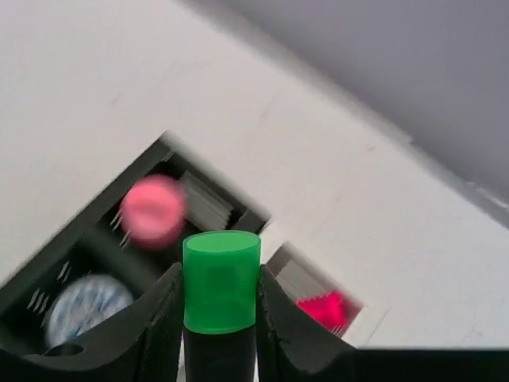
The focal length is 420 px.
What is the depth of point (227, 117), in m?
0.496
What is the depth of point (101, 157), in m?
0.459
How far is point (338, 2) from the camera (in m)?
0.447
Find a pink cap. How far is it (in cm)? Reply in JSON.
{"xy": [154, 205], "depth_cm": 28.5}
